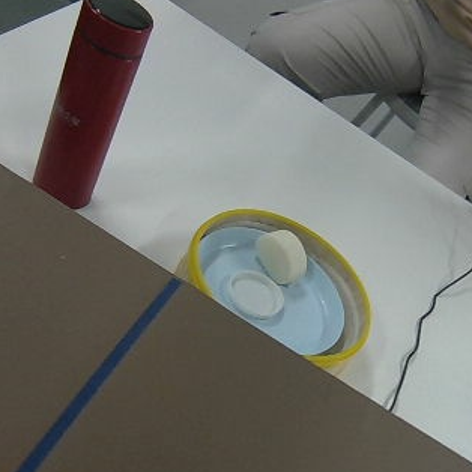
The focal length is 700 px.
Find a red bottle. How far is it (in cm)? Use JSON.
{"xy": [96, 99], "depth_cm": 66.2}
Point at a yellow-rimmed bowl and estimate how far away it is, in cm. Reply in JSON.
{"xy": [325, 347], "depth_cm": 76.0}
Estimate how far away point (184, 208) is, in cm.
85.8
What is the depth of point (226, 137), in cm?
100.3
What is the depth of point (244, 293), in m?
0.762
